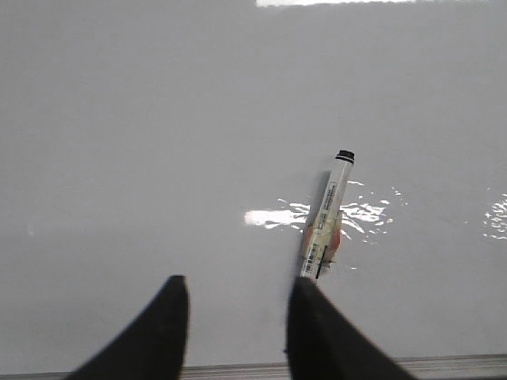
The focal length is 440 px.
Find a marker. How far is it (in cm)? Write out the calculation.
Pixel: (329, 213)
Edges: (318, 211), (340, 218)
Apparent size = √((340 - 318)² + (218 - 211)²) = 23 px
Real size ≈ 1.9 cm
Distance from the camera = focal length · real size / apparent size = 440 · 1.9 / 23 = 36.3 cm
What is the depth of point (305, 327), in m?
0.094
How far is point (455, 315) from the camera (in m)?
0.384
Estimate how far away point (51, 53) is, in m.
0.389
